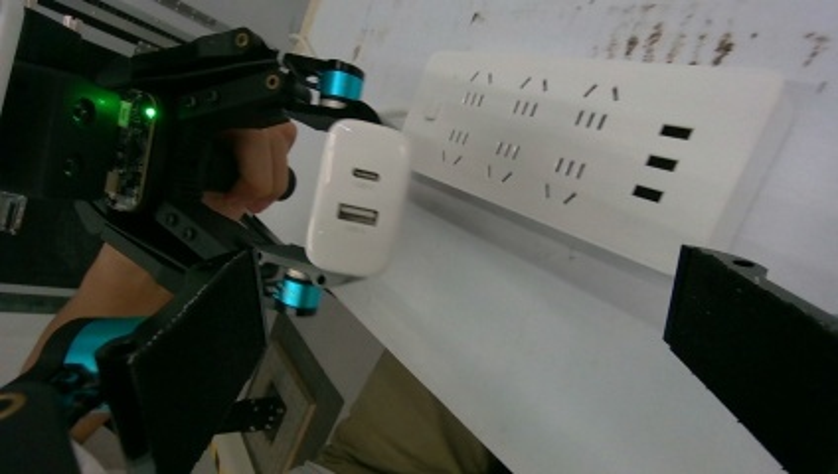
5 cm of clearance, enough for the white UGREEN charger at pixel 364,166? Write 1 for yes and 0 for no.
1
Quick one: depth of the power strip at pixel 617,149 (cm)? Roughly is fine.
20 cm.
Report the longest visible dimension of the white UGREEN charger at pixel 364,166. Give it in cm. Roughly is fine.
5 cm.
Could you tell me how far apart the white UGREEN charger at pixel 364,166 and the power strip at pixel 617,149 really are (cm)? Roughly is fine.
13 cm.
